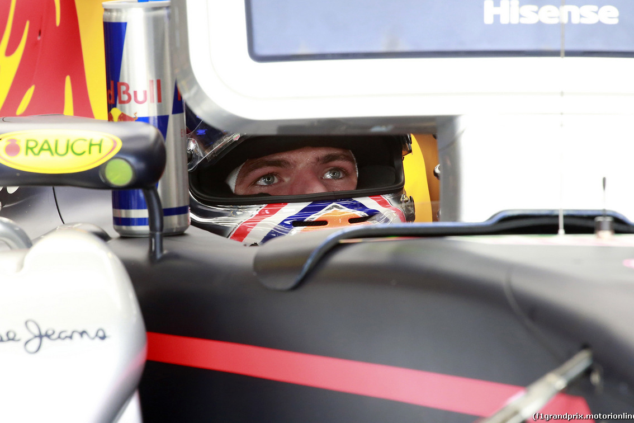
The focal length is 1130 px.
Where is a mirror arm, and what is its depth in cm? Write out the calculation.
Location: (154, 222)
Edges: (152, 186), (157, 261)
Size in the image = sqrt((157 - 152)**2 + (261 - 186)**2) = 75 px
Actual size ~ 6.7 cm
Depth = focal length * actual size / size in the image = 1130 * 6.7 / 75 = 100.9 cm
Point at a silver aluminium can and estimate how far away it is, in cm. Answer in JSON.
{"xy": [147, 104], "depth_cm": 107.4}
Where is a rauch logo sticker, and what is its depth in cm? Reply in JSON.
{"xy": [53, 150], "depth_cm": 88.6}
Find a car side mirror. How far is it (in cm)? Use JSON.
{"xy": [69, 156], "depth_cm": 88.5}
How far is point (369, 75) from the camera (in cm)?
87.0
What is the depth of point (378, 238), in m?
0.825
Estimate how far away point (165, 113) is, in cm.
108.5
